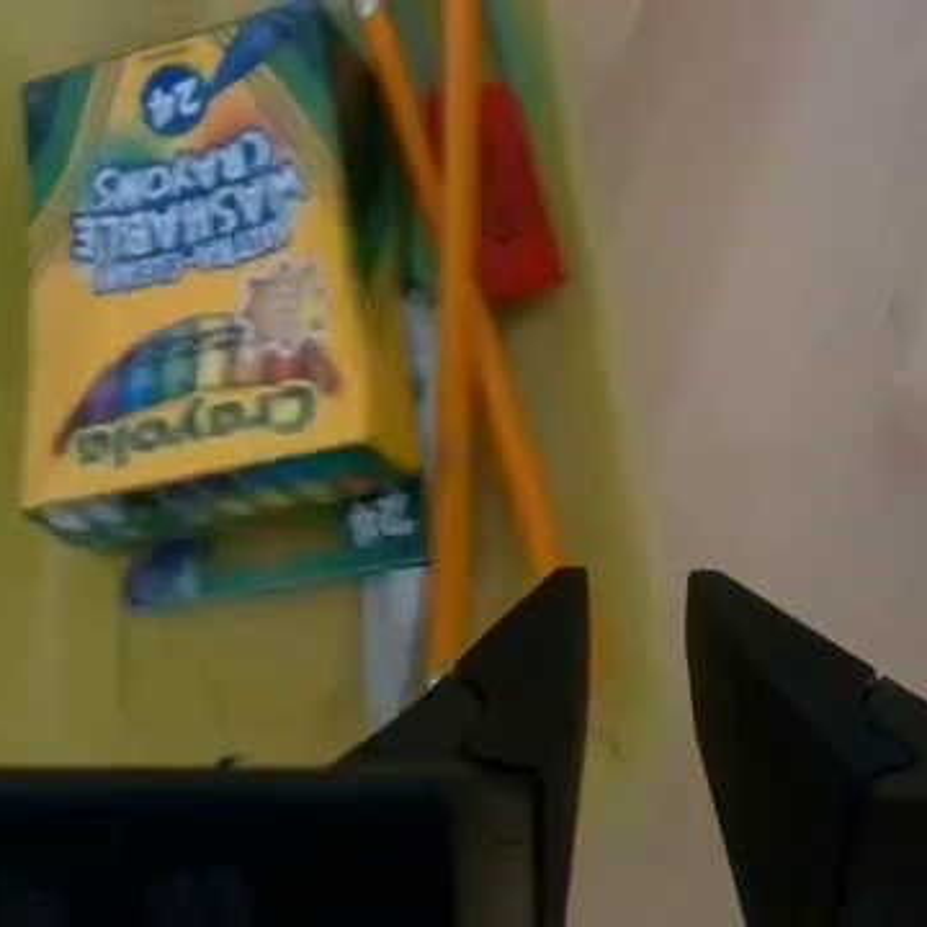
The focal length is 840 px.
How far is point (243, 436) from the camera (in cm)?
15.3
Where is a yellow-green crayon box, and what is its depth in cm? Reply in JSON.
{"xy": [217, 390], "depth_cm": 15.6}
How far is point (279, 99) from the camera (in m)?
0.165
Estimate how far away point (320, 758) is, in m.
0.169
